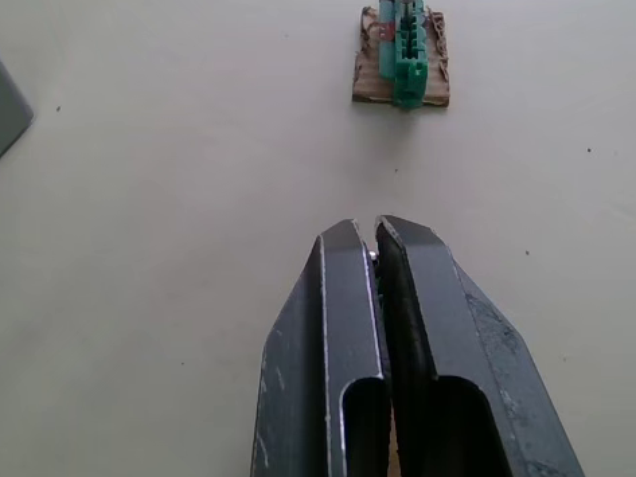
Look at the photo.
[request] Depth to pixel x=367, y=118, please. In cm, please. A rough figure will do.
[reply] Depth: 14 cm.
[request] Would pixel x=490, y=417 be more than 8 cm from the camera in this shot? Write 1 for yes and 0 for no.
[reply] 0
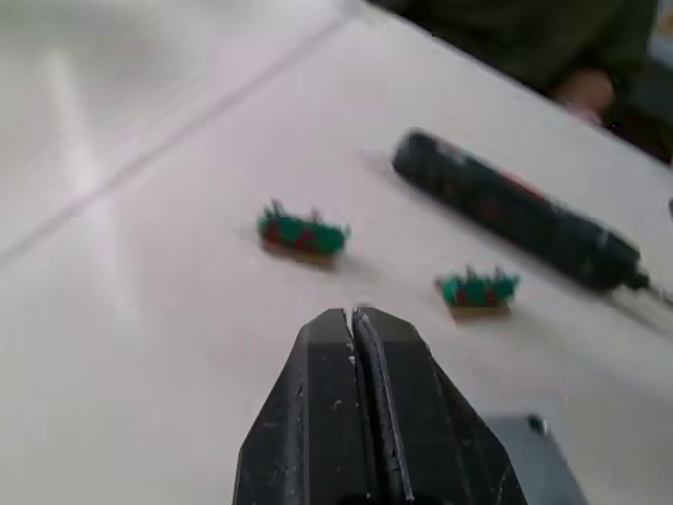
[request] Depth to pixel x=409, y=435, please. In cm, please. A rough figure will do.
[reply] Depth: 6 cm.
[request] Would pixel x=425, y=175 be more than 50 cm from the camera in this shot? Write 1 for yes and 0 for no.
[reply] 0
